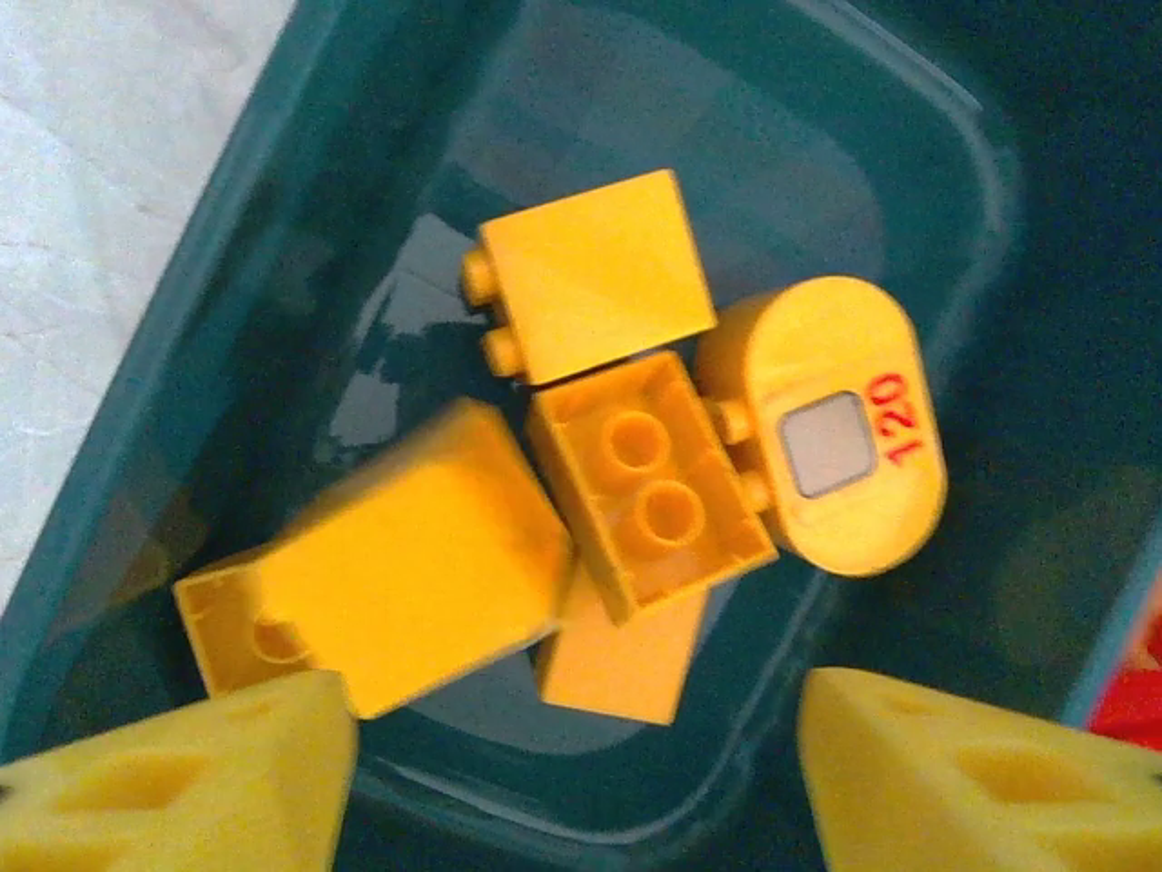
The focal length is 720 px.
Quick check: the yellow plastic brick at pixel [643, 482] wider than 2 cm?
Yep

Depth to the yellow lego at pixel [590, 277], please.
13.3 cm

